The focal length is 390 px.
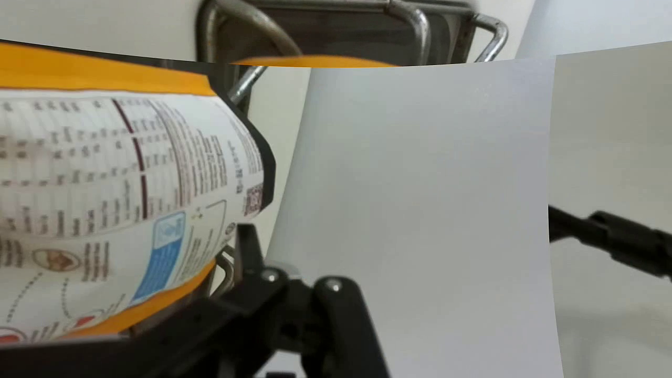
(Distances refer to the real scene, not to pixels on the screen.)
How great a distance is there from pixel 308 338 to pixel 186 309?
3.1 centimetres

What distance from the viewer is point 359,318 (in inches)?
3.41

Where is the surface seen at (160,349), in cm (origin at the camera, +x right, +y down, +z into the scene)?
(-3.8, 3.4, 8.2)

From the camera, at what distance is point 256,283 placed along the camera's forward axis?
0.361 feet

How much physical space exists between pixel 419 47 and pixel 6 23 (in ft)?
0.561

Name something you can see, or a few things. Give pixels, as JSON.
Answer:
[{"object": "packet", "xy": [116, 189]}]

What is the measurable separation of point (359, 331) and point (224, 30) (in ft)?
0.444

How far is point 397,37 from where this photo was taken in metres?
0.237

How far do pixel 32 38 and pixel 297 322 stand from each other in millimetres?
119

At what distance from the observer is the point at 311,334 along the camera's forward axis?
0.092m

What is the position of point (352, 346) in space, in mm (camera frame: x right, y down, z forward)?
(3, 32, 79)

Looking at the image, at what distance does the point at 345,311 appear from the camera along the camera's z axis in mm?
89

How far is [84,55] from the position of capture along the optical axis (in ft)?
0.435

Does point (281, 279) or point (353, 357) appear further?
point (281, 279)

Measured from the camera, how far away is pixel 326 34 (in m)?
0.207

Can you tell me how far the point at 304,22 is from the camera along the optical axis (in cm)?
19.1

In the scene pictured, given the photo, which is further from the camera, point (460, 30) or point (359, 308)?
point (460, 30)

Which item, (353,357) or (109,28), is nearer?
(353,357)
